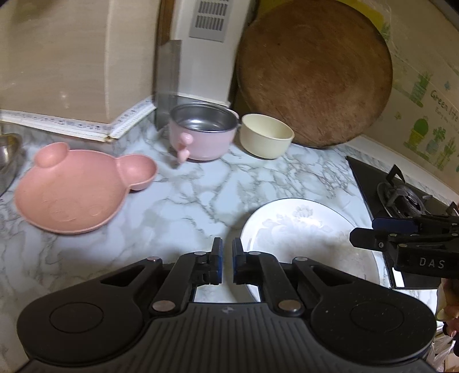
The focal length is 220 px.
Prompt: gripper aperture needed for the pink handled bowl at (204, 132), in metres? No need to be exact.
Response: 0.11 metres.

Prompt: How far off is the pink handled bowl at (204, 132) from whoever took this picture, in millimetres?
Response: 321 millimetres.

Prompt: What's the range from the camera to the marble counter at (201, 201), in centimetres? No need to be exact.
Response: 31 centimetres.

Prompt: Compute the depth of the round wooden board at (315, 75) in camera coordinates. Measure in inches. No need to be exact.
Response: 15 inches.

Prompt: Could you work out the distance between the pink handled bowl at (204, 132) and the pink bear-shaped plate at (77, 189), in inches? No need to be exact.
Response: 8 inches.

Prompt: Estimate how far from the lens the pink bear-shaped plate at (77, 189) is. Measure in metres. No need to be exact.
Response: 0.27 metres.

